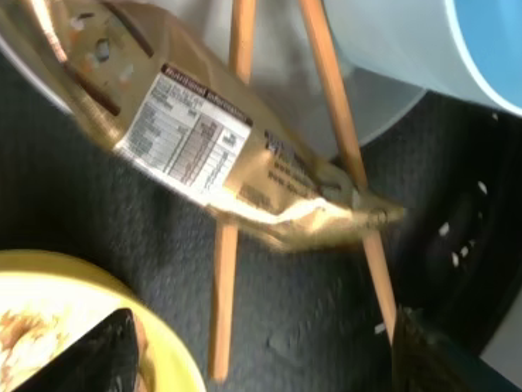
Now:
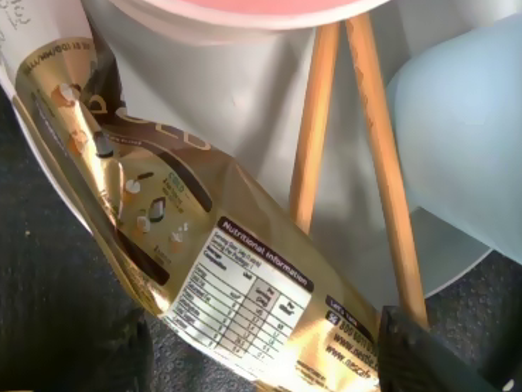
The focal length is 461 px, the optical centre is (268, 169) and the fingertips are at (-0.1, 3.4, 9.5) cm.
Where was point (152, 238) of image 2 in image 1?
[101, 74]
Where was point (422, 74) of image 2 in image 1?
out of view
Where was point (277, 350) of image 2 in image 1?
[225, 174]
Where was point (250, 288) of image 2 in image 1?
[195, 123]
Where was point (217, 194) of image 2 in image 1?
[157, 43]
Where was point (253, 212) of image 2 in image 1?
[192, 58]
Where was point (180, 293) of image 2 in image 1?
[133, 125]
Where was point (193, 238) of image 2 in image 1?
[139, 79]
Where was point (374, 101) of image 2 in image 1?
out of view
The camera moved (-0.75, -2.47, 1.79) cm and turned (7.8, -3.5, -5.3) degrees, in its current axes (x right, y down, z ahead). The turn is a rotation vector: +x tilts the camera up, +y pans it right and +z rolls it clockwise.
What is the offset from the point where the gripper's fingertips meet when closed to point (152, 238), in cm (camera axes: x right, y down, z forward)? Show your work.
In image 1: (101, 74)
Lens distortion: small
Without the rotation = (101, 74) rotated by (-7.8, 3.5, 5.3) degrees = (141, 126)
Disparity in y = 126 - 238 = -112 px
Pixels from centre = 126 - 169 = -43 px
Depth = (focal length * move down - pixels from centre * move ahead) / disparity = (461 * (-2.47) - (-43) * 1.79) / (-112) = (-1138.67 - (-76.97)) / (-112) = -1061.7 / (-112) = 9.5 cm
Right of the camera = (x - centre x) * depth / focal length = (152 - 268) * 9.5 / 461 = -2.4 cm
Down from the camera = (y - centre y) * depth / focal length = (238 - 169) * 9.5 / 461 = 1.4 cm
Offset = (right, down, depth) - fingertips = (-2.4, 1.4, 9.5) - (-0.1, 3.4, 9.5) = (-2.3, -2.0, 0.0) cm
Is that point where the fingertips would close? maybe
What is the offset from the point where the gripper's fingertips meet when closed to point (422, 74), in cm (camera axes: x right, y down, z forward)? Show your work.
In image 1: out of view, so can't triangulate
Depth by eye ≈ 13.6 cm
Right of the camera = (x - centre x) * depth / focal length = (422 - 268) * 13.6 / 461 = 4.5 cm
Down from the camera = (y - centre y) * depth / focal length = (74 - 169) * 13.6 / 461 = -2.8 cm
Offset = (right, down, depth) - fingertips = (4.5, -2.8, 13.6) - (-0.1, 3.4, 9.5) = (4.6, -6.2, 4.1) cm
Is that point where the fingertips would close? no
